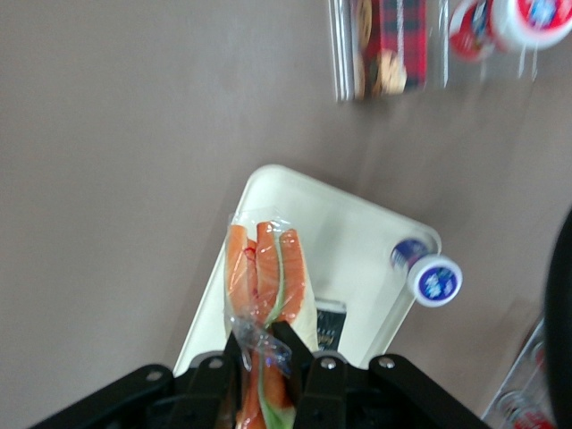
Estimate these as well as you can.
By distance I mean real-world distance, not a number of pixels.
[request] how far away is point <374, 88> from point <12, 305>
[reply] 517 millimetres
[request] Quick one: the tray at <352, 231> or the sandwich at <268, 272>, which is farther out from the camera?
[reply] The tray
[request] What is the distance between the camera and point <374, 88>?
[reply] 313 millimetres
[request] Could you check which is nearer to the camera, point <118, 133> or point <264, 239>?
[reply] Point <264, 239>
